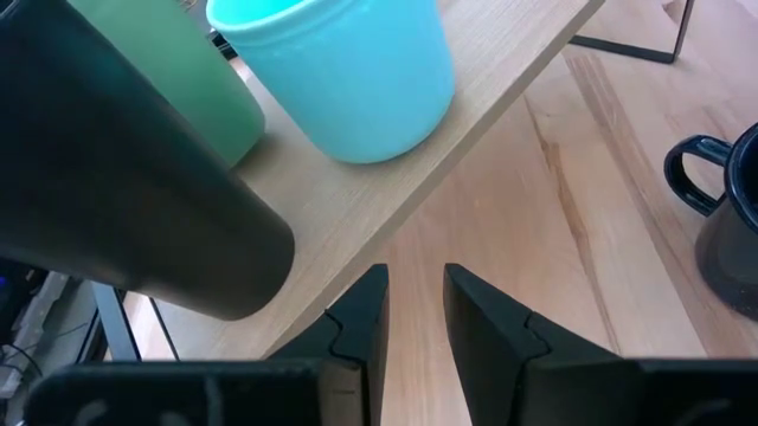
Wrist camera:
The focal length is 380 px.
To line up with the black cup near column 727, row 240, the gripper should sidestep right.
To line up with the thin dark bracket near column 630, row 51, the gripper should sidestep right.
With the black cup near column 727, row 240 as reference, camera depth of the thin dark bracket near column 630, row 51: farther.
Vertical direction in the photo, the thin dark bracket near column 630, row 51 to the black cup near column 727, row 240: down.
